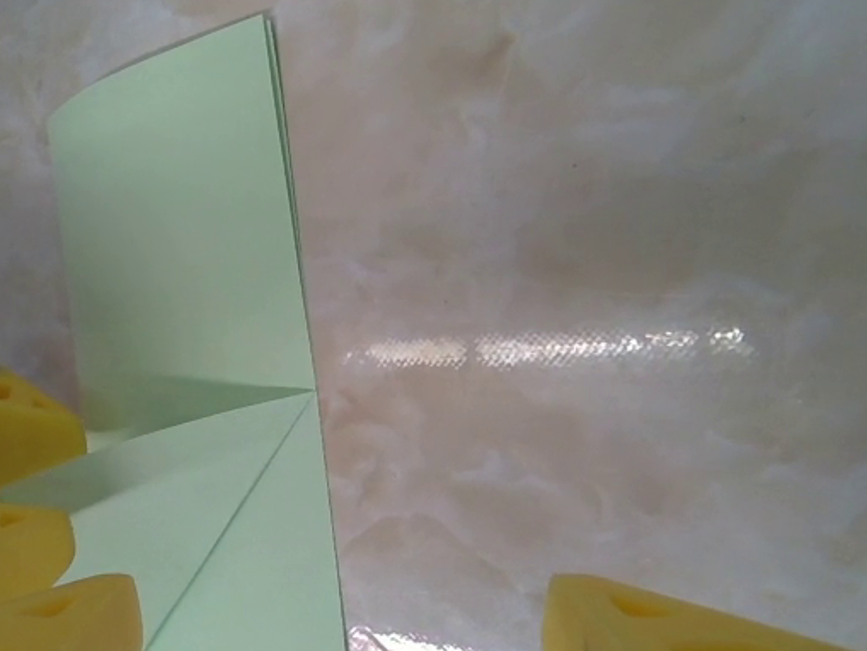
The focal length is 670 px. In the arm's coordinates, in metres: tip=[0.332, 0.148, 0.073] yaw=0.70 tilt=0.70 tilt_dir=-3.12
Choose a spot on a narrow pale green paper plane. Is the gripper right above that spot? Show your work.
Narrow pale green paper plane: pixel (196, 491)
Where the gripper would land: (500, 506)
Offset right in the image: about -0.092 m
Offset up in the image: about -0.009 m (measured parallel to the ground, though from here the point appears above the landing spot)
Image right, in the arm's axes = (cos(yaw), sin(yaw)) = (cos(0.70), sin(0.70)) = (0.765, 0.644)
Image up, in the arm's axes = (-sin(yaw), cos(yaw)) = (-0.644, 0.765)
Move = offset right * image right + offset up * image up = -0.092 * (0.765, 0.644) + (-0.009) * (-0.644, 0.765) = (-0.065, -0.066) m
Target = tip + move = (0.332, 0.148) + (-0.065, -0.066) = (0.267, 0.082) m
Length of the move = sqrt((-0.065)^2 + (-0.066)^2) = 0.093 m
Lined up (within 0.02 m)? 0.093 >= 0.02, so no
